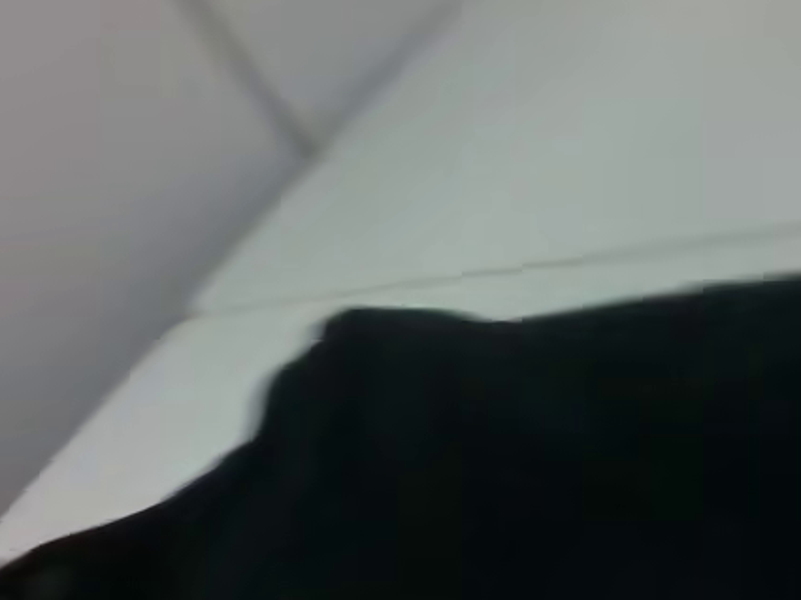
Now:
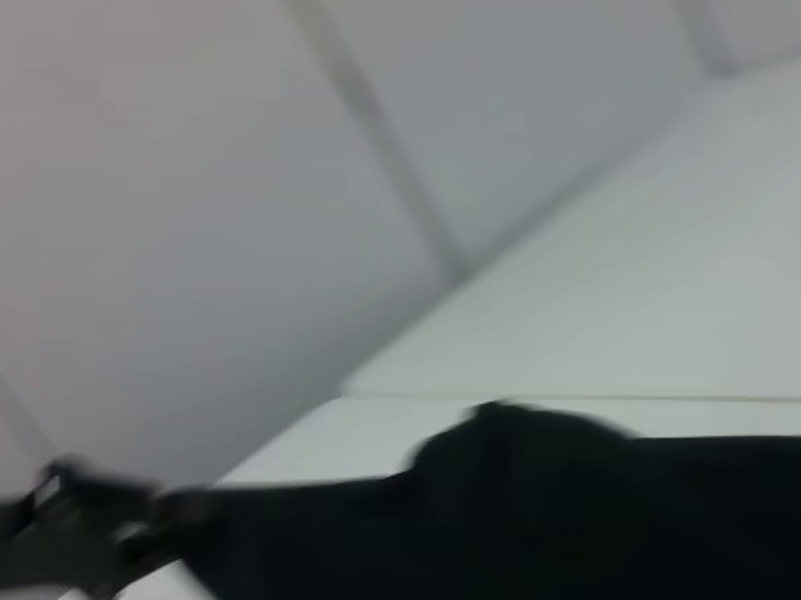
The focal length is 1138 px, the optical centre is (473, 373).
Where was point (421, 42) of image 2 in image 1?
out of view
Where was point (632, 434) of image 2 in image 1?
[497, 320]
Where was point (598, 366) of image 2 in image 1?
[455, 239]
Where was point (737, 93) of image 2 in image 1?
out of view
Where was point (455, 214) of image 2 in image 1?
[277, 85]
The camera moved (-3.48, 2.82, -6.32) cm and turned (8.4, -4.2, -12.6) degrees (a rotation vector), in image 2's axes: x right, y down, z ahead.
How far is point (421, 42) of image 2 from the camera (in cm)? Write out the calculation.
In image 1: out of view, so can't triangulate
Estimated depth ~ 102.6 cm
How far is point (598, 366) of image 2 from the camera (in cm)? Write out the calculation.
In image 1: (455, 239)
Lens distortion: small
Without the rotation = (455, 239) rotated by (-8.4, 4.2, 12.6) degrees = (549, 414)
Parallax in x = 549 - 598 = -49 px
Pixels from centre = 549 - 473 = 76 px
Depth = (focal length * move right - pixels from centre * move ahead) / parallax = (1138 * (-3.48) - 76 * (-6.32)) / (-49) = (-3960.24 - (-480.32)) / (-49) = -3479.92 / (-49) = 71.0 cm
